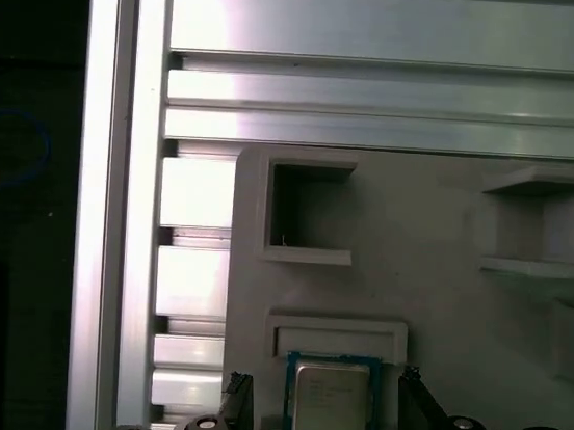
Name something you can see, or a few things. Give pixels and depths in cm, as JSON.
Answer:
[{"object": "cpu", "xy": [329, 400], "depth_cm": 16.1}]

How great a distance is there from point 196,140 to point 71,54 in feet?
3.53

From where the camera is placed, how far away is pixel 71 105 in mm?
1061

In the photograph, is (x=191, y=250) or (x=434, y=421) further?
(x=191, y=250)

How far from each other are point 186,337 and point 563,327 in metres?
0.16

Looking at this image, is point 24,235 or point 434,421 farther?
point 24,235

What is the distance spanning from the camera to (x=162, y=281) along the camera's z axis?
187 millimetres

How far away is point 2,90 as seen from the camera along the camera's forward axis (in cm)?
106.7

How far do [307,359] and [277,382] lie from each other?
0.071 feet

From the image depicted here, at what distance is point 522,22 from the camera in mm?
185

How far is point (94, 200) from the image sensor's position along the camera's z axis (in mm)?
188

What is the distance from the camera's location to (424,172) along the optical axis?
0.18 metres

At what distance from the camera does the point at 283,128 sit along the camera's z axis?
7.38 inches

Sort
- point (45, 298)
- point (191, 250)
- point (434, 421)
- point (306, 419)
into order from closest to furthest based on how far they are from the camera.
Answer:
point (434, 421), point (306, 419), point (191, 250), point (45, 298)

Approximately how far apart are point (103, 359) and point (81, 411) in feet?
0.08

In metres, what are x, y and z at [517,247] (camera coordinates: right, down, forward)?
(0.101, 0.014, 0.174)

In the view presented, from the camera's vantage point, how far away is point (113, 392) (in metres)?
0.19

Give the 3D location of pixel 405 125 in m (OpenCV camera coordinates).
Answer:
(0.054, -0.041, 0.186)
